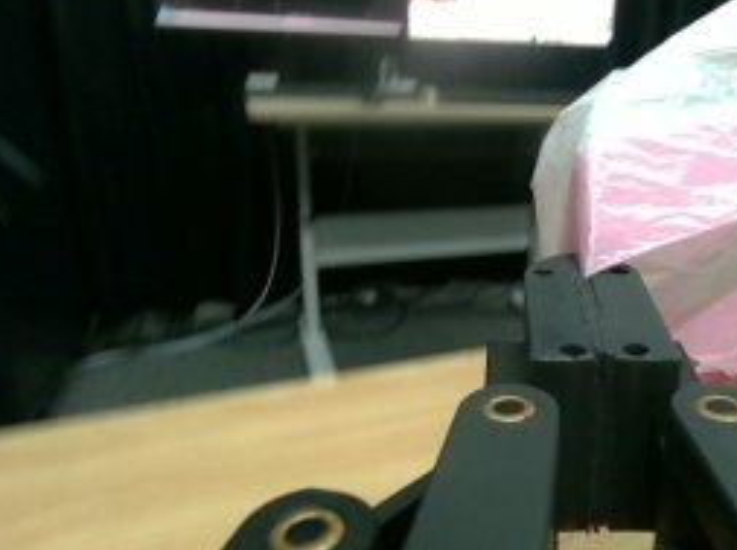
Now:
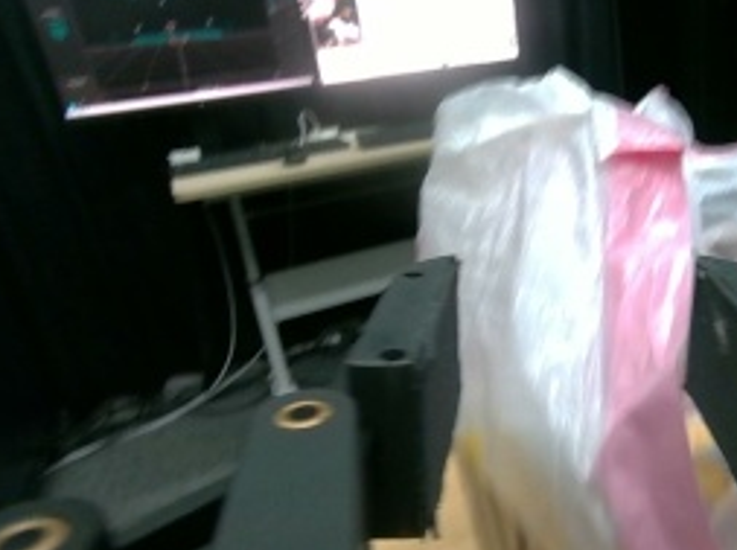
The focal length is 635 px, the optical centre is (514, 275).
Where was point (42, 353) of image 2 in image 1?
[85, 252]
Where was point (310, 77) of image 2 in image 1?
[398, 25]
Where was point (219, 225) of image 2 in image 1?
[280, 157]
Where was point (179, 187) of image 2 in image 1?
[254, 107]
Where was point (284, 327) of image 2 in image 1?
[323, 274]
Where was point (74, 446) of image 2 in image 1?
[98, 348]
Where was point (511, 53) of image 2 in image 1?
[602, 39]
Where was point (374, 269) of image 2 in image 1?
[420, 232]
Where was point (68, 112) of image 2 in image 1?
[159, 13]
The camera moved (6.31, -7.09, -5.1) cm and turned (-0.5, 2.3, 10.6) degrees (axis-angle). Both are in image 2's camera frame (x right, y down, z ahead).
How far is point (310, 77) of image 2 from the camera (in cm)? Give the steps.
In image 1: (398, 25)
Lens distortion: small
Corrected for the turn = (398, 25) rotated by (0.5, -2.3, -10.6) degrees = (326, 45)
Parallax in y = 45 − 77 = -32 px
Pixels from centre = 45 − 275 = -230 px
Depth = (focal length × move down − pixels from centre × move ahead) ÷ parallax = (635 × (-7.09) − (-230) × (-5.1)) ÷ (-32) = (-4502.15 − 1173) ÷ (-32) = -5675.15 ÷ (-32) = 177.3 cm
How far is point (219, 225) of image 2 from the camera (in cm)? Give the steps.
In image 1: (280, 157)
Lens distortion: small
Corrected for the turn = (280, 157) rotated by (0.5, -2.3, -10.6) degrees = (232, 198)
Parallax in y = 198 − 225 = -27 px
Pixels from centre = 198 − 275 = -77 px
Depth = (focal length × move down − pixels from centre × move ahead) ÷ parallax = (635 × (-7.09) − (-77) × (-5.1)) ÷ (-27) = (-4502.15 − 392.7) ÷ (-27) = -4894.85 ÷ (-27) = 181.3 cm
